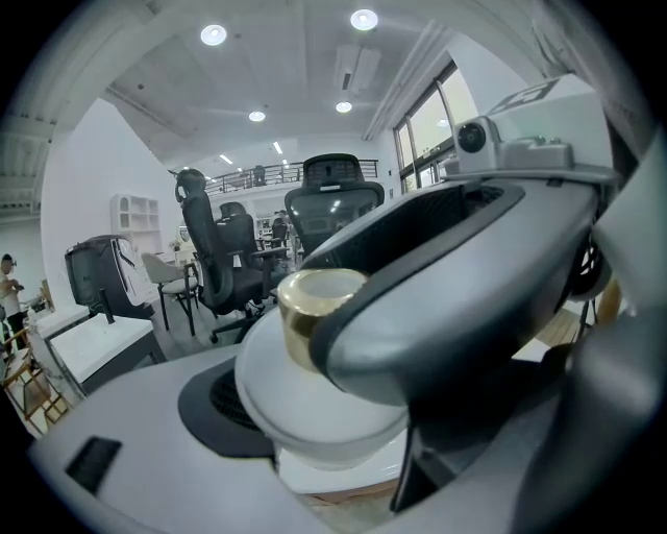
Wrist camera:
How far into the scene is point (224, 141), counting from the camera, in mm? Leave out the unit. 4070
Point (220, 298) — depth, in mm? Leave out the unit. 776
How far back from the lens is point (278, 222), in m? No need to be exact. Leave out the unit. 3.30
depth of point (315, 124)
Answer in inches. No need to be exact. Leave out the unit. 175
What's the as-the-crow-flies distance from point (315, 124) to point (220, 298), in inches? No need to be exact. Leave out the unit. 249
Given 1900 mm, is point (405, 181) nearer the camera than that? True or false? false
